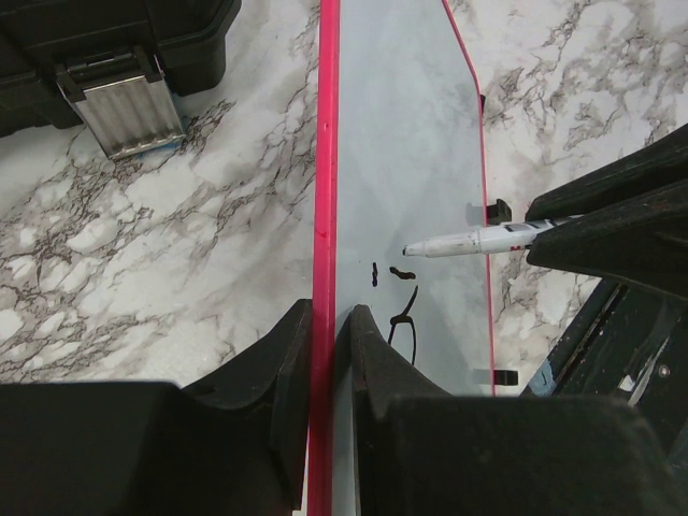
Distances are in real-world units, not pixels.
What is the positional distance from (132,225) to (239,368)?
30.4 cm

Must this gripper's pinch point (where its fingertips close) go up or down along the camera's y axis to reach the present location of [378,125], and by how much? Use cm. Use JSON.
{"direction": "up", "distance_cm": 7.7}

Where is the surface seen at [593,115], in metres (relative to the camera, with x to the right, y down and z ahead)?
(0.273, -0.163, 0.461)

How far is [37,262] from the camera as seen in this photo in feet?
1.07

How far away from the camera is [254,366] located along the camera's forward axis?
0.09m

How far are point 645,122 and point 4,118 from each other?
2.036 feet

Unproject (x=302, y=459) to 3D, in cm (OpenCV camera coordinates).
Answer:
(-1.2, 5.2, 11.0)

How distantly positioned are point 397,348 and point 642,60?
0.53m

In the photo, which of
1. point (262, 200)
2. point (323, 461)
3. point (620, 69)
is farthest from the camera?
point (620, 69)

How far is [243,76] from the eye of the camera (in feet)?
1.27

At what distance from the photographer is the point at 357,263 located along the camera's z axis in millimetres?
152

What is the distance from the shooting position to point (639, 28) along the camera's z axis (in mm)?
496

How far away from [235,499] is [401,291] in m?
0.14

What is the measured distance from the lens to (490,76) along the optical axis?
442mm

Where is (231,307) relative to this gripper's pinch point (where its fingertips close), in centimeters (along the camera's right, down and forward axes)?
(-8.9, 1.8, 20.0)

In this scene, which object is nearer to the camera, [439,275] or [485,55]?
[439,275]

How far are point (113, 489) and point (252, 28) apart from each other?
1.457 feet

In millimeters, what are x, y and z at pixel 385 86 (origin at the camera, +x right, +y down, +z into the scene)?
(17, -79, 188)

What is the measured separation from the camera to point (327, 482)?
0.378ft

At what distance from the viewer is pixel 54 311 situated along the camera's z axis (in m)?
0.32

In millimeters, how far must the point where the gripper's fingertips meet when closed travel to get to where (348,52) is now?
98

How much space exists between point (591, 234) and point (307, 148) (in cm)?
29.6

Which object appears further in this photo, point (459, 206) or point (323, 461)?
point (459, 206)

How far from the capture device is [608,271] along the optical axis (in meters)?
0.14

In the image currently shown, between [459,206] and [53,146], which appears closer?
[459,206]

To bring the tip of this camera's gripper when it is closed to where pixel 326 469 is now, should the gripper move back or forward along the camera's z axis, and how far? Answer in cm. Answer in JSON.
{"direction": "back", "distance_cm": 3.3}

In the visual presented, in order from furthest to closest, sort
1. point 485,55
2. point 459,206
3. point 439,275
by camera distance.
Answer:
point 485,55 > point 459,206 > point 439,275
